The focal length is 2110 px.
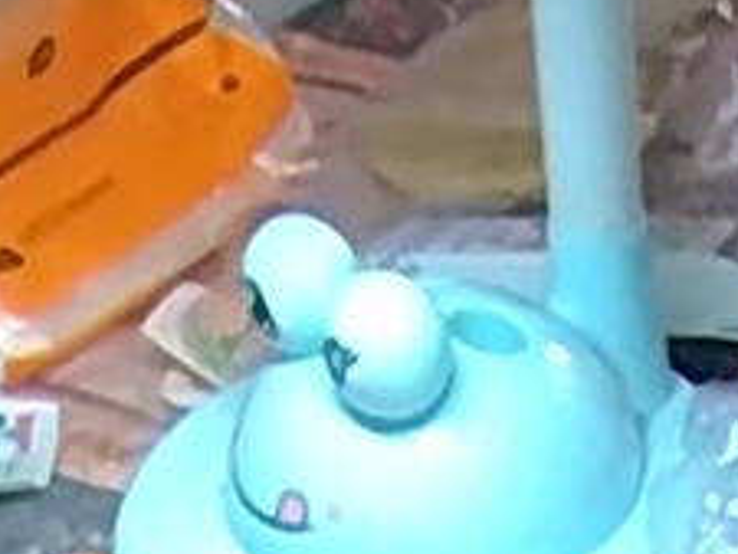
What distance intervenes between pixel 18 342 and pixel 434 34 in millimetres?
229

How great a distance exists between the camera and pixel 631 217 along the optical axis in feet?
1.589

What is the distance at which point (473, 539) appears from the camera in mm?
452

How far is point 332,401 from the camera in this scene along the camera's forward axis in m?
0.455

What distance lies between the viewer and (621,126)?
1.552 feet

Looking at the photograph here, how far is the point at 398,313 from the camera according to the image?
0.441 m

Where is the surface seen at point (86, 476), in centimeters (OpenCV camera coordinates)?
(-7.6, 5.4, 56.9)

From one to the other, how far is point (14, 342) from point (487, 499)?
0.197 meters

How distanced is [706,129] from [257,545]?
0.247m

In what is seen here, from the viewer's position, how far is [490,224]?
0.602 meters

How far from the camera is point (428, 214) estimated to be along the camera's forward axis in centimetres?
63.8

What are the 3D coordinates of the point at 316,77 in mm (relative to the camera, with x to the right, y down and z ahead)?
(-19, -74, 791)

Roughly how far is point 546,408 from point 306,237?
0.065 meters

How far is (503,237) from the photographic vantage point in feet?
1.925

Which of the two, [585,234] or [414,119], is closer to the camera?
[585,234]

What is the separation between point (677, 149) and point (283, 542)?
23.3 centimetres

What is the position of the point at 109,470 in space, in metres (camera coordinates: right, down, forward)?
(-0.070, 0.052, 0.569)

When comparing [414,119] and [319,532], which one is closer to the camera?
[319,532]

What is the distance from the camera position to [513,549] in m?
0.451

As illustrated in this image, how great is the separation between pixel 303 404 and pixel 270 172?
0.733ft
